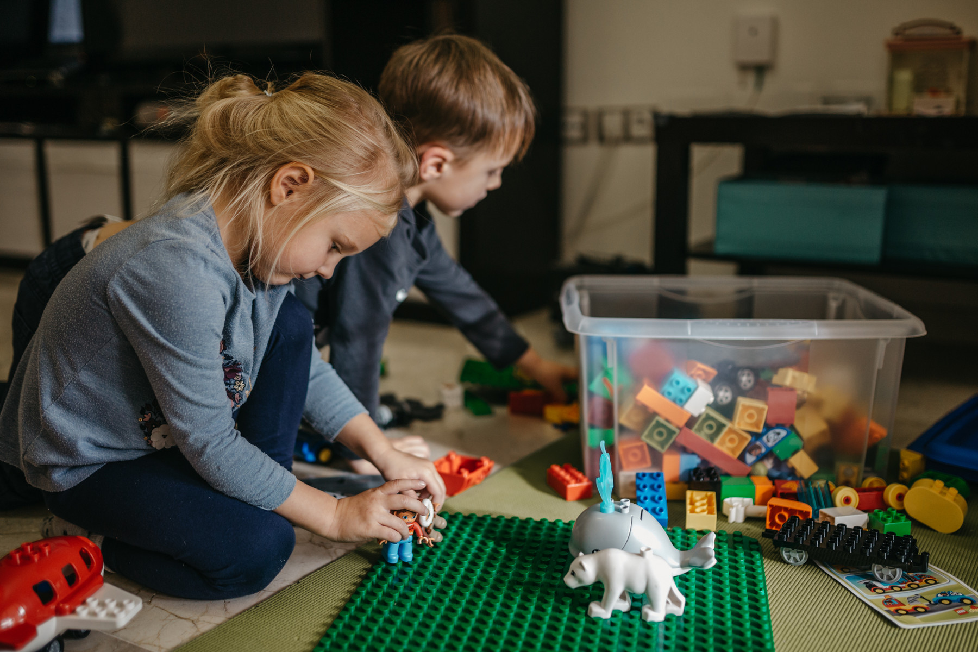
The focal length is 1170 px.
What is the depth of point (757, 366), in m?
1.279
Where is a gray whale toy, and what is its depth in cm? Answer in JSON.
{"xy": [631, 528], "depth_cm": 106.0}
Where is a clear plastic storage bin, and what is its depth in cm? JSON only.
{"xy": [737, 375], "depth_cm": 128.1}
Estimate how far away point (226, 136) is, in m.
1.080
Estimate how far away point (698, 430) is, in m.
1.295
